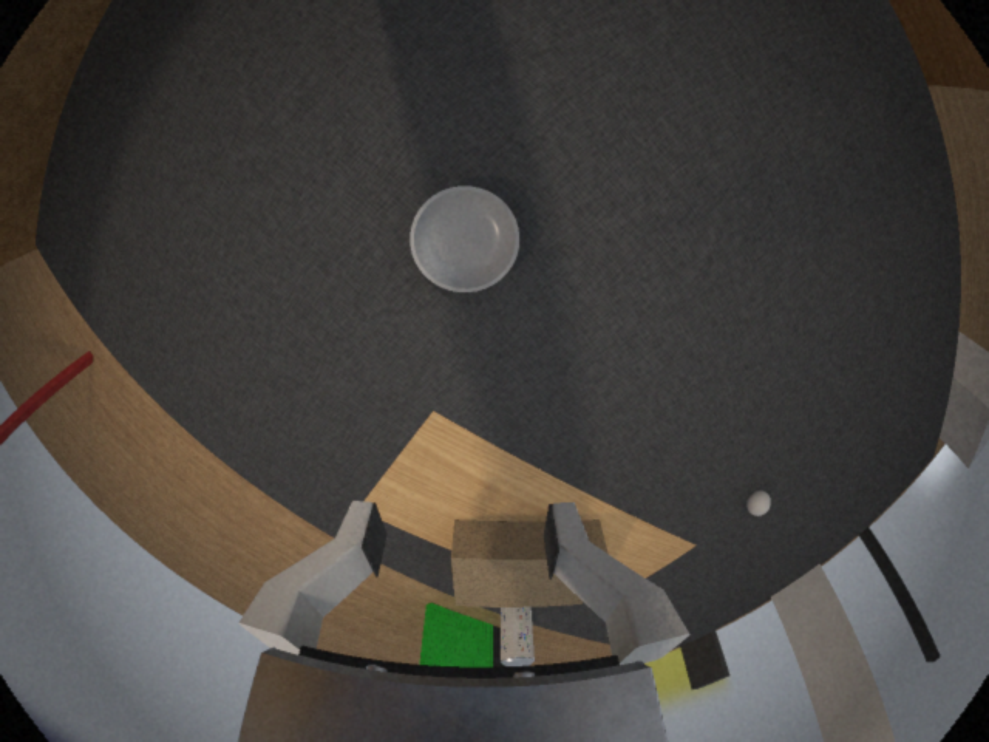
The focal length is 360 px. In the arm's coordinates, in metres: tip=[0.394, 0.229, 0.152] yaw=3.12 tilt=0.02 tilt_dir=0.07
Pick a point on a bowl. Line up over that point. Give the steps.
Bowl: at (464, 238)
Spot straight below the gripper: (480, 314)
Offset right in the image ≈ -0.011 m
Offset up in the image ≈ 0.066 m
Image right, in the arm's axes = (cos(yaw), sin(yaw)) = (cos(3.12), sin(3.12)) = (-1.000, 0.022)
Image up, in the arm's axes = (-sin(yaw), cos(yaw)) = (-0.022, -1.000)
Move = offset right * image right + offset up * image up = -0.011 * (-1.000, 0.022) + 0.066 * (-0.022, -1.000) = (0.010, -0.066) m
Goal = tip + move = (0.394, 0.229) + (0.010, -0.066) = (0.404, 0.163) m
Distance to move = sqrt(0.010^2 + (-0.066)^2) = 0.067 m
Lined up before moving (within 0.02 m)? 0.067 >= 0.02, so no
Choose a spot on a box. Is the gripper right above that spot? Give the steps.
Box: at (509, 565)
Spot straight below the gripper: (480, 314)
Offset right in the image ≈ 0.028 m
Offset up in the image ≈ -0.289 m
Image right, in the arm's axes = (cos(yaw), sin(yaw)) = (cos(3.12), sin(3.12)) = (-1.000, 0.022)
Image up, in the arm's axes = (-sin(yaw), cos(yaw)) = (-0.022, -1.000)
Move = offset right * image right + offset up * image up = 0.028 * (-1.000, 0.022) + (-0.289) * (-0.022, -1.000) = (-0.022, 0.290) m
Goal = tip + move = (0.394, 0.229) + (-0.022, 0.290) = (0.372, 0.519) m
Distance to move = sqrt((-0.022)^2 + 0.290^2) = 0.291 m
Lined up (within 0.02 m)? 0.291 >= 0.02, so no
